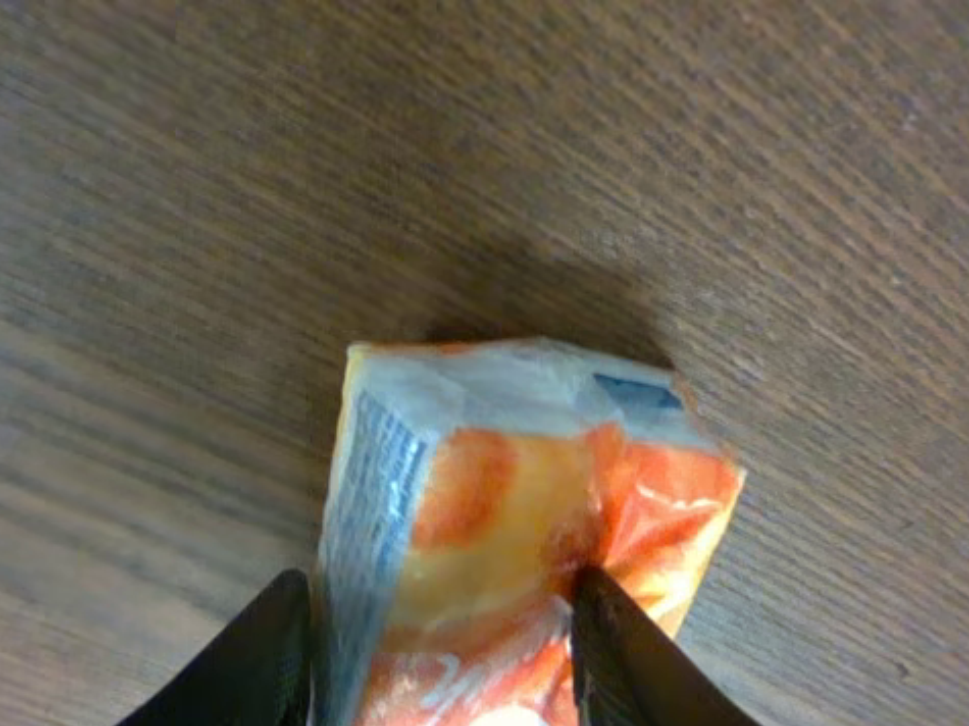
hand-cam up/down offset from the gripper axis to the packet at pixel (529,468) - up 3.0 cm
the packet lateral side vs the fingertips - right
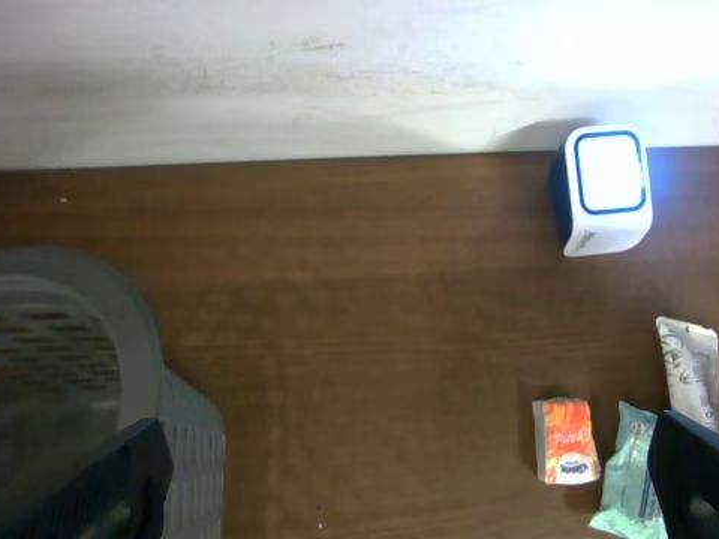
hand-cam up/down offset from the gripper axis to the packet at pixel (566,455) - down 28.7 cm
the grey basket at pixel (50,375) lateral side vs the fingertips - left
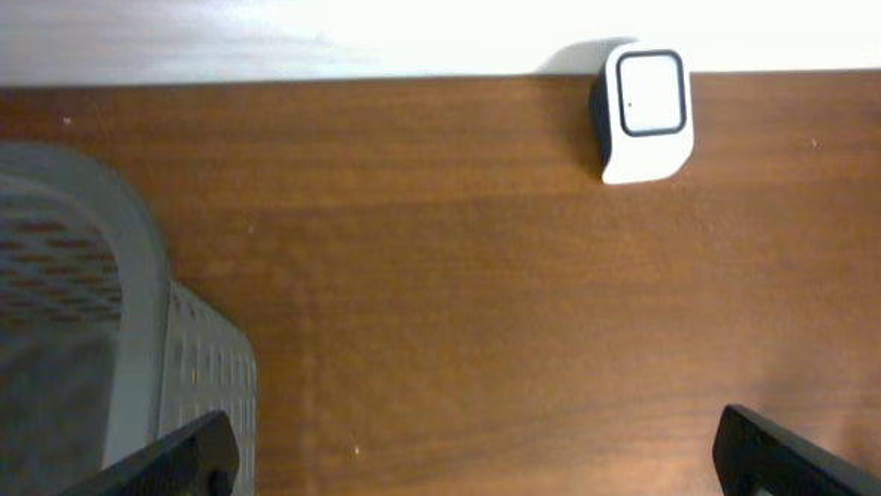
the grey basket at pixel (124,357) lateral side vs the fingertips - left
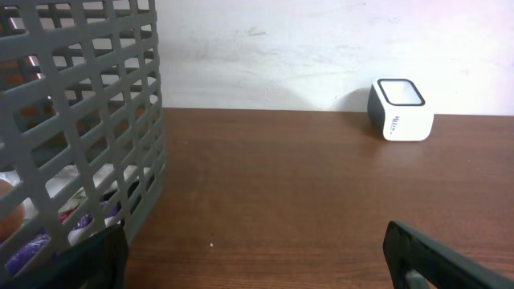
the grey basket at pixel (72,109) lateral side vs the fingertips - left
